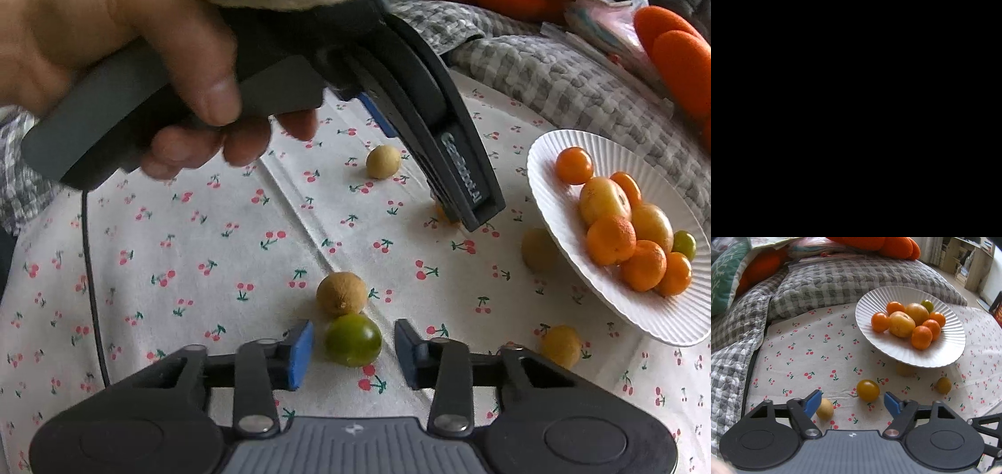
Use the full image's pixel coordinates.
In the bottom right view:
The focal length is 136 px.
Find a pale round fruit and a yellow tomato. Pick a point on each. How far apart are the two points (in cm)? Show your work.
Pale round fruit: at (824, 409), depth ~ 16.2 cm
Yellow tomato: at (867, 390), depth ~ 17.0 cm
Gap in the image plane ~ 5.9 cm
Depth gap = 17.0 - 16.2 = 0.8 cm
Straight-line distance = sqrt(gap in the image plane**2 + depth gap**2) = sqrt(5.9**2 + 0.8**2) = 6.0 cm
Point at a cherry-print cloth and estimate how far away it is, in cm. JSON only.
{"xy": [813, 353], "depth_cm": 23.2}
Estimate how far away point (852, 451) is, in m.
0.04
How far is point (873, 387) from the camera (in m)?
0.17
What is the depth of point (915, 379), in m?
0.19
